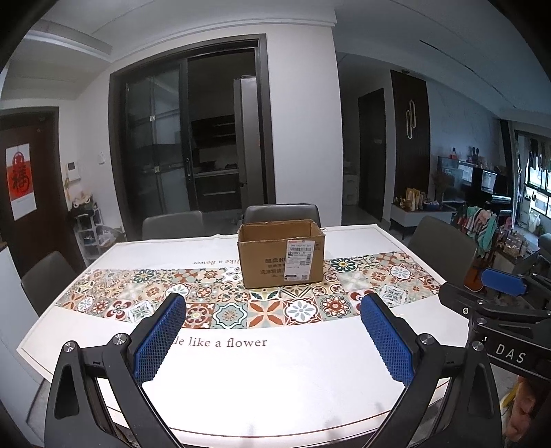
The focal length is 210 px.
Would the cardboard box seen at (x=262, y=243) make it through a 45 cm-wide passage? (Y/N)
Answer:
Y
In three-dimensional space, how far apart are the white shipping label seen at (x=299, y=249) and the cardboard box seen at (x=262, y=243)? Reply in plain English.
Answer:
A straight line from the white shipping label seen at (x=299, y=249) to the cardboard box seen at (x=262, y=243) would be 9.8 cm long.
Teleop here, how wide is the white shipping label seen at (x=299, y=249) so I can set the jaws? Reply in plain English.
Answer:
The true width of the white shipping label seen at (x=299, y=249) is 7.2 cm.
